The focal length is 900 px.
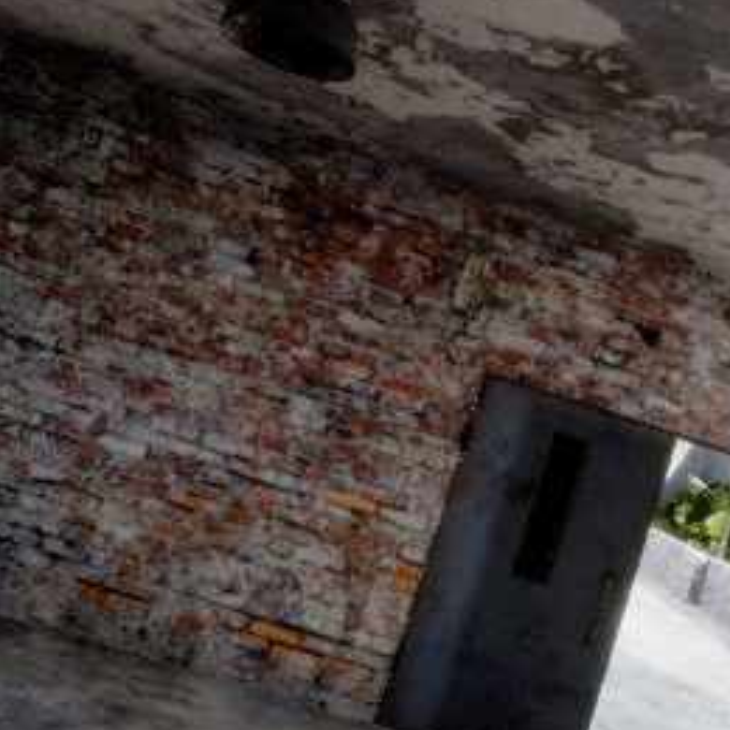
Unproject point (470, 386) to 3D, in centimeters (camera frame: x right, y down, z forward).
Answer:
(64, 12, 541)

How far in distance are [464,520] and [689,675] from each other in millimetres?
5401

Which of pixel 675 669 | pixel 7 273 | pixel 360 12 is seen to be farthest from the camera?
pixel 675 669

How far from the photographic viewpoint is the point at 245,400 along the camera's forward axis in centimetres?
534

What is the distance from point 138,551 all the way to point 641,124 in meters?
3.65

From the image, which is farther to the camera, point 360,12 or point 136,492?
point 136,492

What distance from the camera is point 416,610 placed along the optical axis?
539 centimetres

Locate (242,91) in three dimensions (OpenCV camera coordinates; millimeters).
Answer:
(-652, -1479, 4825)

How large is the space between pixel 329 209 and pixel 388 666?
275 centimetres

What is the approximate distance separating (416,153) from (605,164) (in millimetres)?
1215

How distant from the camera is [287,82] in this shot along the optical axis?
4.40 meters

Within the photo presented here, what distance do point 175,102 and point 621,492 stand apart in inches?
138

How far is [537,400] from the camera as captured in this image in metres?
5.37

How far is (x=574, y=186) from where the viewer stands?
4.57m

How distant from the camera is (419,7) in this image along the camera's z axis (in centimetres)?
303

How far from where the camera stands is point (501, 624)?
5333 mm

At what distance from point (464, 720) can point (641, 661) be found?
471 centimetres

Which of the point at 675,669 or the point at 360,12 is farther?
the point at 675,669

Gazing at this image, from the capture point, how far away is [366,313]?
212 inches

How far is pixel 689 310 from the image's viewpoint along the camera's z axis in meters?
5.48

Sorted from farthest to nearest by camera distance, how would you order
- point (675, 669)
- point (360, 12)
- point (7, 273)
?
point (675, 669), point (7, 273), point (360, 12)

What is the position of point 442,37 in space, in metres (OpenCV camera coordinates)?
(0.28, -1.19, 3.23)
